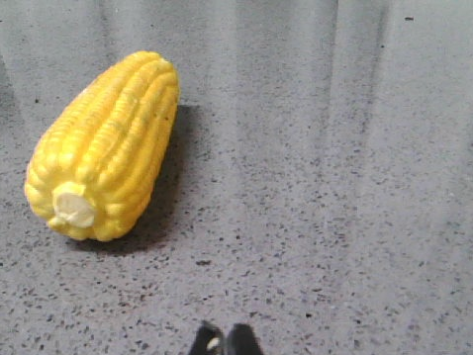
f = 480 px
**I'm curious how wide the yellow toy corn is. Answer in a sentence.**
Side to side, the width of the yellow toy corn is about 2.0 inches.

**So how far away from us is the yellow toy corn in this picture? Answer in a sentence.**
From the lens, the yellow toy corn is about 7.3 inches away.

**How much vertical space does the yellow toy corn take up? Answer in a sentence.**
In this pose, the height of the yellow toy corn is 2.0 inches.

